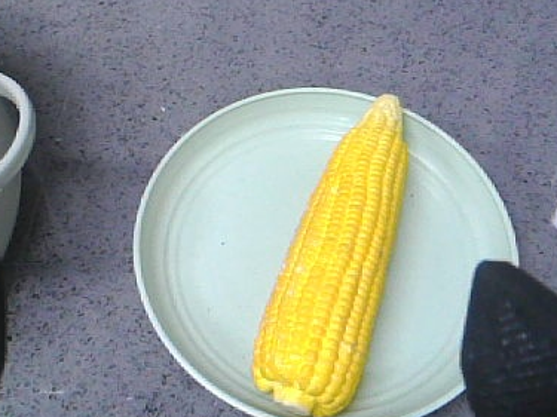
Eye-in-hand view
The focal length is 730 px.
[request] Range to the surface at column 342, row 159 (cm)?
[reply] It's 39.2 cm away.
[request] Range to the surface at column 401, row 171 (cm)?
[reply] It's 39.2 cm away.
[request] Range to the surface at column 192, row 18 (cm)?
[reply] It's 50.4 cm away.
